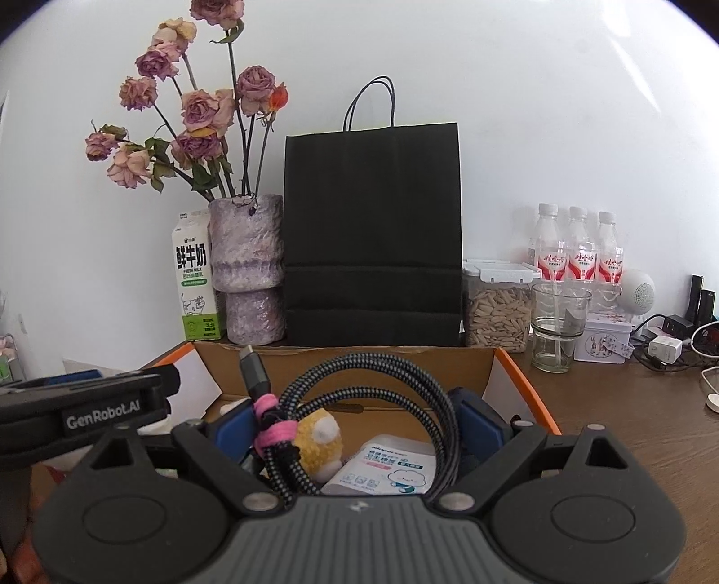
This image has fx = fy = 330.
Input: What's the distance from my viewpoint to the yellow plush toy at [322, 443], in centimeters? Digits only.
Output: 22.0
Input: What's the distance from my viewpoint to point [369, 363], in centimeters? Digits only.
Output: 14.5
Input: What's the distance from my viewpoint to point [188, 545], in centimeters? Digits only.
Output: 4.0
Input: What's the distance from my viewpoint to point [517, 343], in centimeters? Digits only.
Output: 46.3
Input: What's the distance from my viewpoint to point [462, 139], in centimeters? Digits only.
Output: 48.2
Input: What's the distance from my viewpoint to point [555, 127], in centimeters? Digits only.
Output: 43.9
